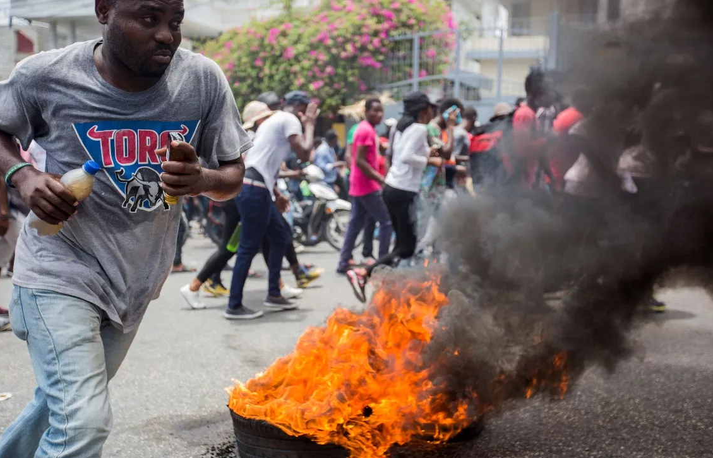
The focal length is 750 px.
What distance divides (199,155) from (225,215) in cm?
436

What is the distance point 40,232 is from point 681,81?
302 centimetres

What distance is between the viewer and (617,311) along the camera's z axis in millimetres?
3805

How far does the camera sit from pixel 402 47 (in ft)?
51.8

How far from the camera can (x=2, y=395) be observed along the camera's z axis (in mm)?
4589

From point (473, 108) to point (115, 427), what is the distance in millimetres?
6975

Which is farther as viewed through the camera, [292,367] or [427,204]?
[427,204]

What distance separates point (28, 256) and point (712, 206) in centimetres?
323

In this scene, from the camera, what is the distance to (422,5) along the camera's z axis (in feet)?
63.6

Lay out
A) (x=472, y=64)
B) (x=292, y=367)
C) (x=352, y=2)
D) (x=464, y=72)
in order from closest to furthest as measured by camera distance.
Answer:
(x=292, y=367), (x=472, y=64), (x=464, y=72), (x=352, y=2)

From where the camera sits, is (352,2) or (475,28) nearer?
(475,28)

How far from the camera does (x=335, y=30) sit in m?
20.5

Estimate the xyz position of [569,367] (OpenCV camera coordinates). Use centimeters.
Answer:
(103, 68, 365)

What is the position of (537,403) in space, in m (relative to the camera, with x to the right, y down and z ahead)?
(1.03, 0.99, 4.26)

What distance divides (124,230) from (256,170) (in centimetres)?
401

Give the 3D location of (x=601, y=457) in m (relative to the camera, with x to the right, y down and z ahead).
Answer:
(1.15, 1.07, 3.52)

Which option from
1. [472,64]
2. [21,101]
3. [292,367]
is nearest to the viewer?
[21,101]

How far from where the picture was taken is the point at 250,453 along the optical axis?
329 cm

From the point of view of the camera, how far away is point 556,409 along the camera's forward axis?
421 centimetres

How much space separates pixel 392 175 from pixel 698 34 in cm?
427

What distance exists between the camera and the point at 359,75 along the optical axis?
68.9 ft

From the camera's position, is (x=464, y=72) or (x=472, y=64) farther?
(x=464, y=72)

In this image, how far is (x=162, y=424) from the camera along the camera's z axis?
408 centimetres
